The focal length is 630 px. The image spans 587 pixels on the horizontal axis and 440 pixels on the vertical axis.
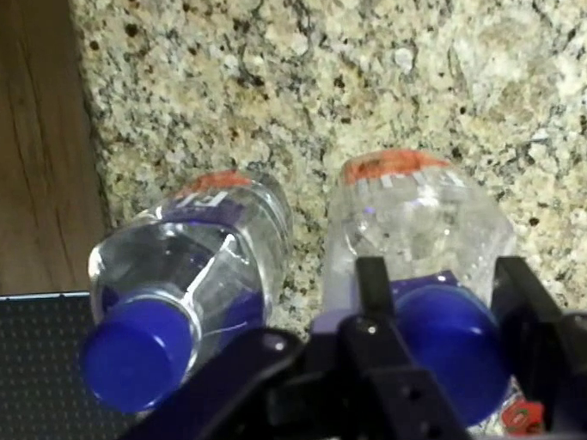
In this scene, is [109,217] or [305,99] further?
[109,217]

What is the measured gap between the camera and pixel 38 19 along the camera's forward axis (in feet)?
3.926

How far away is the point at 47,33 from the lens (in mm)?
1201

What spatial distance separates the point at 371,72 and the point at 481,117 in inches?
2.50

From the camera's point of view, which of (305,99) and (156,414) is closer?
(156,414)

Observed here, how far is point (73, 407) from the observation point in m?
1.386

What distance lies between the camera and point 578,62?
323 millimetres

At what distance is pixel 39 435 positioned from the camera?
1409 mm

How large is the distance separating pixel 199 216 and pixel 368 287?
0.108 metres

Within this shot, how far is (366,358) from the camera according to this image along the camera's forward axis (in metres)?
0.113

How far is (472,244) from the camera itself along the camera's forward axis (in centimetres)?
18.5

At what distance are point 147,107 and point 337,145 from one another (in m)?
0.105

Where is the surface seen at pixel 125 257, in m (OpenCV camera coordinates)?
(-0.058, 0.013, 0.223)

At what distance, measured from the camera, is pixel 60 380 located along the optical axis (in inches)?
54.10

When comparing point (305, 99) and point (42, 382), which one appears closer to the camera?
point (305, 99)

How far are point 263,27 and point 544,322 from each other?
249mm

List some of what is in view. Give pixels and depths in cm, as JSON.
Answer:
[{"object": "granite counter", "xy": [552, 41], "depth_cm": 32.2}]

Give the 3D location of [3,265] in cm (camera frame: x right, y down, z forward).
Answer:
(-59.0, 9.3, 132.6)
